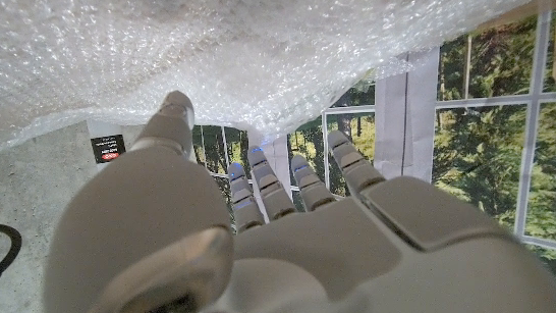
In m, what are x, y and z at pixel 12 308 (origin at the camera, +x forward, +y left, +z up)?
(0.545, 0.713, -0.375)

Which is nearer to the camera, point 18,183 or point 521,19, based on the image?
point 521,19

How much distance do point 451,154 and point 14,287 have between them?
107.2 centimetres

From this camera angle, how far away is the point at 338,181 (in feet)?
1.906

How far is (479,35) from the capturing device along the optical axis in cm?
39.0

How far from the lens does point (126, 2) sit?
0.378 feet

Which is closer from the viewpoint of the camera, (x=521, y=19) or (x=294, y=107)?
(x=294, y=107)

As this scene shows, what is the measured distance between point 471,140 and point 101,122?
2.269ft

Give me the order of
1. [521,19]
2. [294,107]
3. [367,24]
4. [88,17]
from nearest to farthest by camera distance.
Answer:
[88,17] → [367,24] → [294,107] → [521,19]

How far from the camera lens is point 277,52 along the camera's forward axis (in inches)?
7.36

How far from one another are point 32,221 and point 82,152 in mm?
215

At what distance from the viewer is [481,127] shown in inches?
15.97

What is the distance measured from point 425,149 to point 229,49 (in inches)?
16.38

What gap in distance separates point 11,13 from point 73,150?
29.50 inches

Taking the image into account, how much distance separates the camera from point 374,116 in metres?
0.504

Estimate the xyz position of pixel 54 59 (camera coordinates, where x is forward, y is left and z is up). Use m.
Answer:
(0.168, 0.182, 0.072)

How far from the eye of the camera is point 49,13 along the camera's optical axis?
111mm

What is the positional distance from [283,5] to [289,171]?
545mm

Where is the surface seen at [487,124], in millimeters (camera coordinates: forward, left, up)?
(401, -336, 47)

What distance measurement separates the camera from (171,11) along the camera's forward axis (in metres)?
0.132

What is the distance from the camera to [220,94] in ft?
0.733

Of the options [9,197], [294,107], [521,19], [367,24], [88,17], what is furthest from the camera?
[9,197]

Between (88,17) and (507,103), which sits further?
(507,103)
